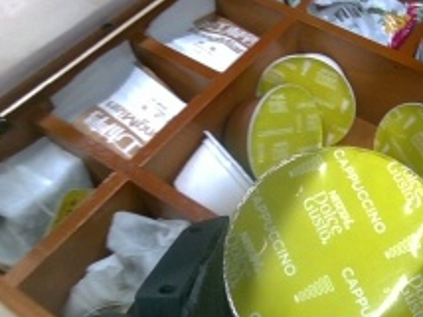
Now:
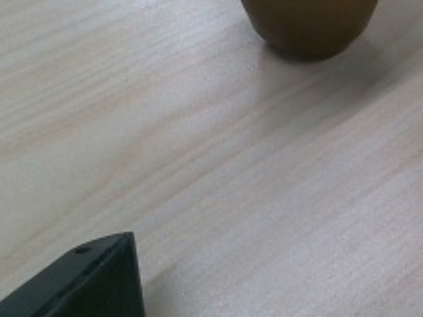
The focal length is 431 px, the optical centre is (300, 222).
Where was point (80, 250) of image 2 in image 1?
on the gripper
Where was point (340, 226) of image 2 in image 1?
out of view
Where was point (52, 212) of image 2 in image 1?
out of view
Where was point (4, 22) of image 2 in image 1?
out of view
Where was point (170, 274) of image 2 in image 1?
out of view
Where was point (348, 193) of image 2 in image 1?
out of view
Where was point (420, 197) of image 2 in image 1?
out of view
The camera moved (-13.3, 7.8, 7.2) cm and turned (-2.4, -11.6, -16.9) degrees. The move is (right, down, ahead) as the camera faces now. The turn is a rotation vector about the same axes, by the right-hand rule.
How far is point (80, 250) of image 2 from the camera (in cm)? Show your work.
Same point in image 1: it moves with the camera, so can't triangulate
Estimated depth ≈ 8.0 cm
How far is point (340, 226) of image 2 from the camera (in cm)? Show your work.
Same point in image 1: out of view, so can't triangulate
Estimated depth ≈ 11.3 cm
